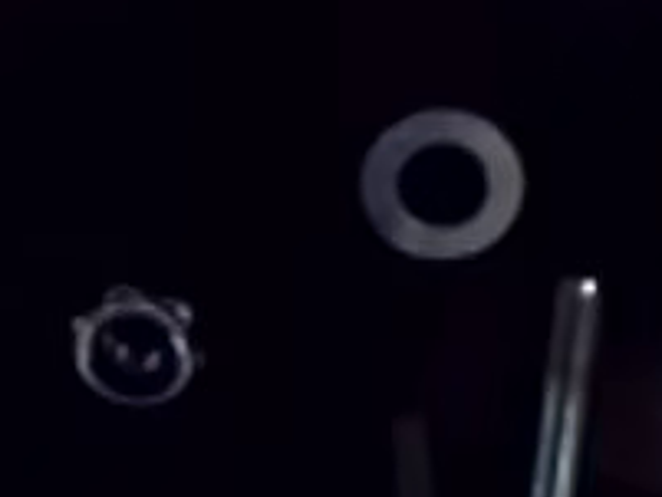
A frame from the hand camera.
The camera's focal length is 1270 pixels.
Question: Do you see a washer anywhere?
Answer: Yes

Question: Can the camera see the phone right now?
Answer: No

